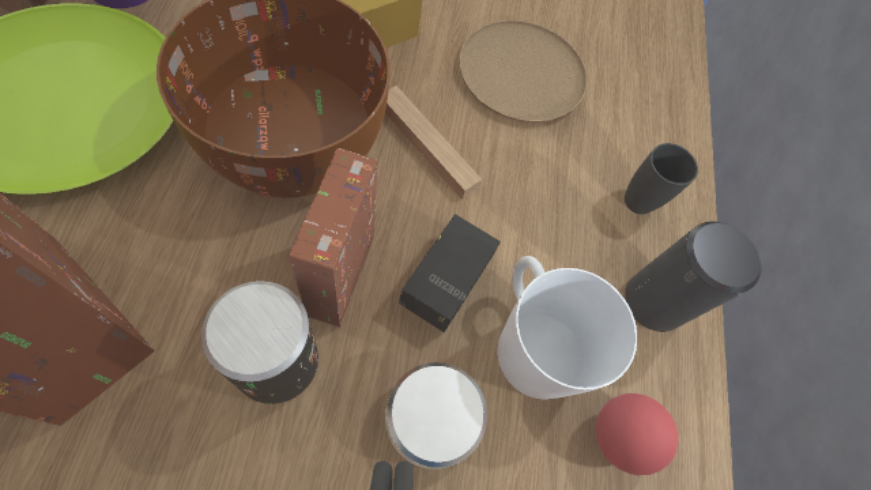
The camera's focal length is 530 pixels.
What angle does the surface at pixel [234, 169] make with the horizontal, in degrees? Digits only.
85
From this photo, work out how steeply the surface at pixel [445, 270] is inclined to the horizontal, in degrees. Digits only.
0
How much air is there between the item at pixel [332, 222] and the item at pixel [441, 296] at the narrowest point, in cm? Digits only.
5
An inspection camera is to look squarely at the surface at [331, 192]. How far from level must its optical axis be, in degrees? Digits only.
90
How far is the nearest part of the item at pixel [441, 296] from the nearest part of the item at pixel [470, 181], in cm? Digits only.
4
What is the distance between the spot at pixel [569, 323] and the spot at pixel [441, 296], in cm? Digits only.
13
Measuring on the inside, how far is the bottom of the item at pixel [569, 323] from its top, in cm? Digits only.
10
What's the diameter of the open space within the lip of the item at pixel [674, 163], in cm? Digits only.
5
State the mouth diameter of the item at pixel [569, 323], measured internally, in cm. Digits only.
10
